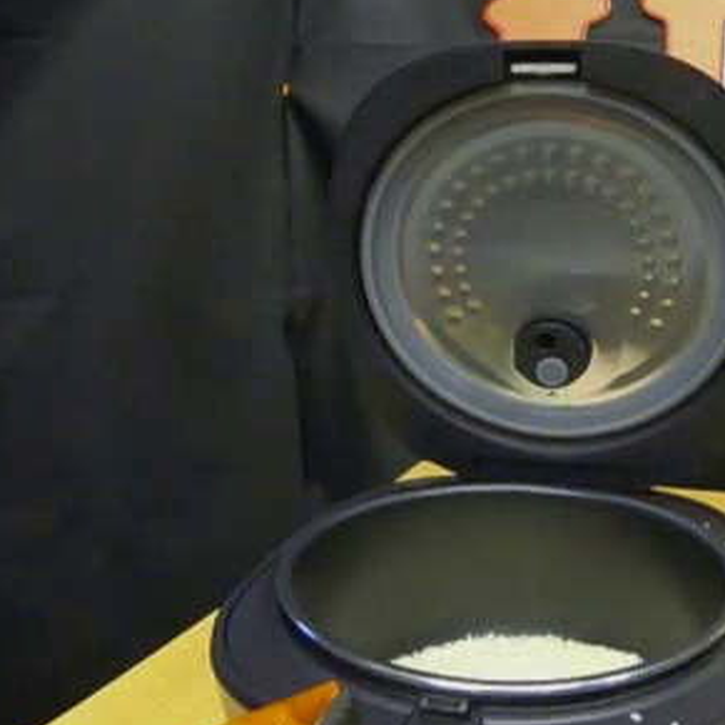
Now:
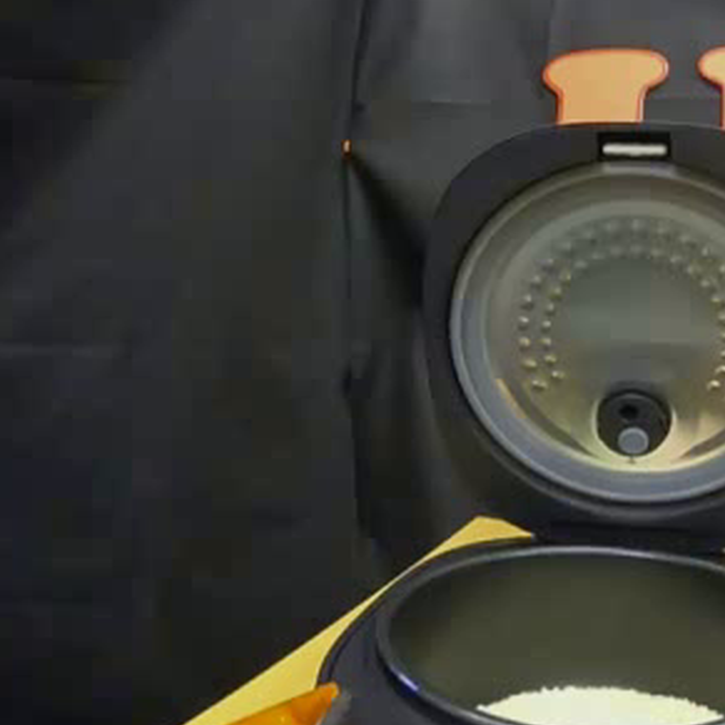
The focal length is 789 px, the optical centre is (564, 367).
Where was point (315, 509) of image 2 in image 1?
[258, 461]
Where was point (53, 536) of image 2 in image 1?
out of view
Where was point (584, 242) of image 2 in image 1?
[495, 166]
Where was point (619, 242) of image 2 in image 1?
[532, 166]
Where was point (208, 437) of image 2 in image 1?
[147, 390]
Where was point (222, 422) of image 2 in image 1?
[162, 374]
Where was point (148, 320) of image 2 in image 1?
[84, 272]
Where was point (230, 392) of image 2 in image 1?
[169, 343]
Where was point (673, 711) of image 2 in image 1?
[588, 658]
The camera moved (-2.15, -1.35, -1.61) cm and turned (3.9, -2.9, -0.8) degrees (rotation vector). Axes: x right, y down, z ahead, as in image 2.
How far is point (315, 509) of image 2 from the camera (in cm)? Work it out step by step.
Same point in image 1: (258, 461)
Lens distortion: too large to triangulate
Depth by eye ≈ 100.5 cm
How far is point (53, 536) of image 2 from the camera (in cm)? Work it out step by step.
Same point in image 1: out of view, so can't triangulate
Depth by eye ≈ 75.3 cm
